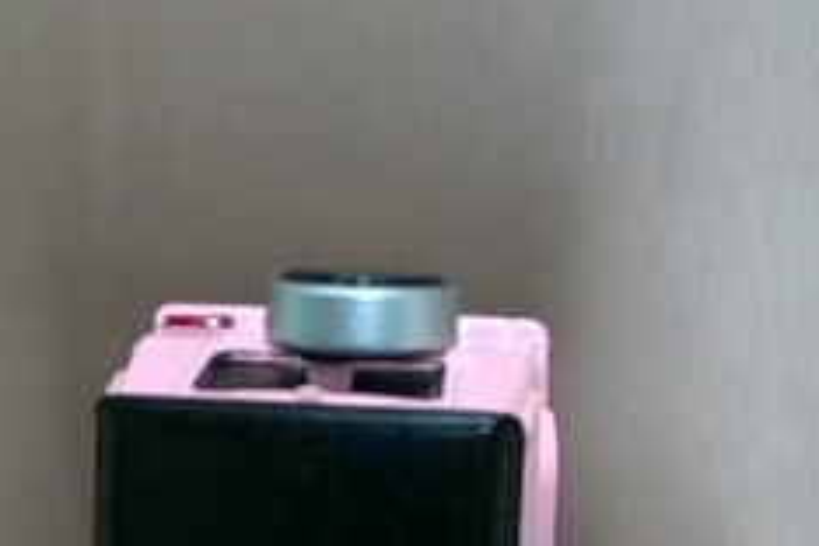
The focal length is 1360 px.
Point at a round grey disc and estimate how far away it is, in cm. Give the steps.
Position in the image: (334, 316)
Endpoints: (271, 313), (456, 313)
Size in the image = 456 − 271 = 185 px
Physical size ≈ 1.9 cm
Depth = focal length × physical size ÷ size in the image = 1360 × 1.9 ÷ 185 = 14.0 cm
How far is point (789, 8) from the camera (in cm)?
17.0
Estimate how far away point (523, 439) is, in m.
0.13
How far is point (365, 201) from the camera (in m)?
0.18
